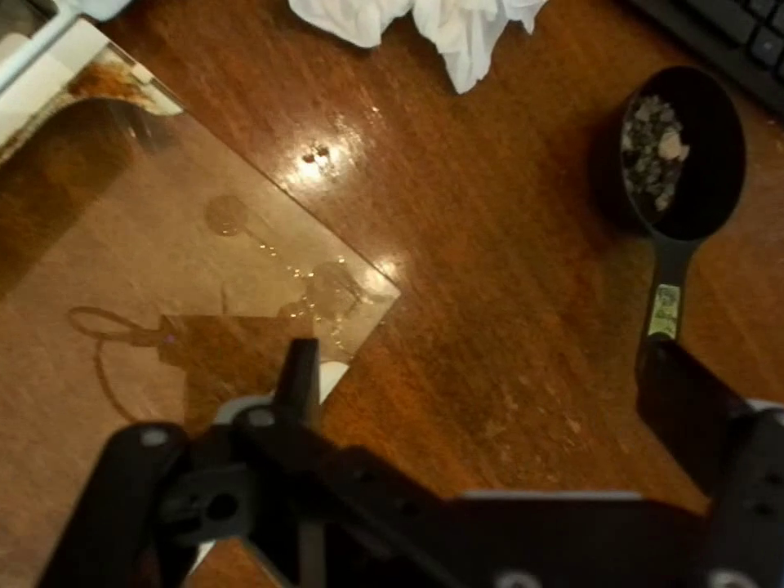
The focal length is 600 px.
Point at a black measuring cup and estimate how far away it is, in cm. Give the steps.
Position in the image: (677, 227)
Opposite edges: (616, 221), (743, 181)
Size in pixels = sqrt((743 - 616)**2 + (221 - 181)**2) = 133 px
Physical size ~ 7.0 cm
Distance from the camera = focal length * physical size / size in pixels = 600 * 7.0 / 133 = 31.6 cm
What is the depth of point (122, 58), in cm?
27.4
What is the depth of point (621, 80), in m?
0.348
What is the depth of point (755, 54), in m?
0.354
